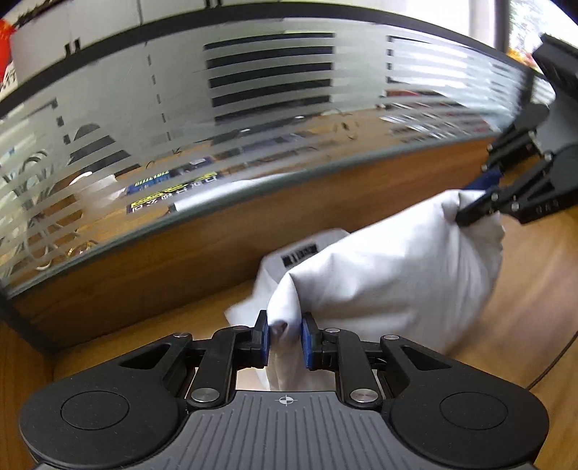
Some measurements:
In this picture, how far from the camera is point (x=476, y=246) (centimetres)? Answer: 20.5 centimetres
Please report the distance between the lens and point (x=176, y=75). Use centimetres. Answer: 23.2 centimetres
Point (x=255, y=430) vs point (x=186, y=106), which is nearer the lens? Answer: point (x=255, y=430)
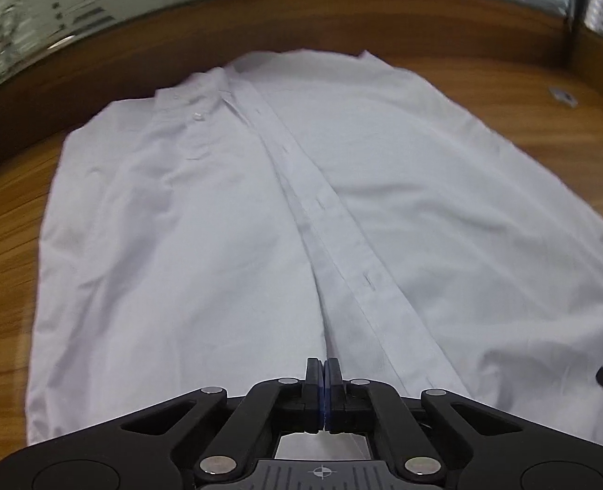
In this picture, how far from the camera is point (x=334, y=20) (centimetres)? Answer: 43.9 centimetres
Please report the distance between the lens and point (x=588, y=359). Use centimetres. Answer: 17.5 centimetres
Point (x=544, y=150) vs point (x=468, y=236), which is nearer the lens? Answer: point (x=468, y=236)
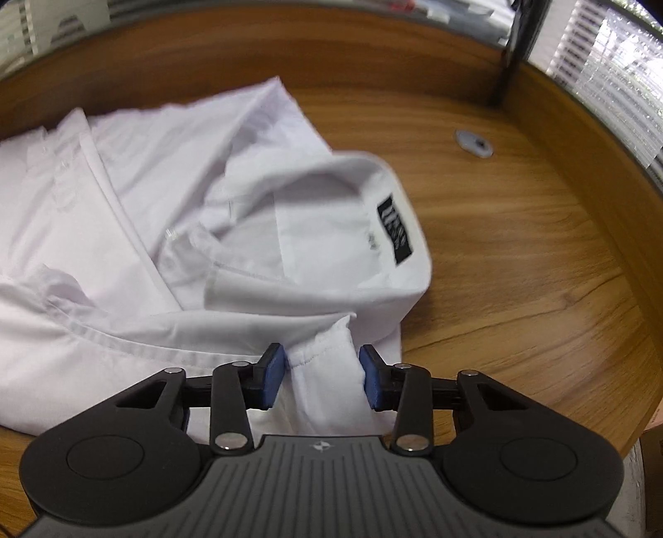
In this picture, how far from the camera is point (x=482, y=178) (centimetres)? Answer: 31.6 centimetres
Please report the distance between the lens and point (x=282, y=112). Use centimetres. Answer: 32.9 centimetres
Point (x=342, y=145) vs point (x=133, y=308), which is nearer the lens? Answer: point (x=133, y=308)
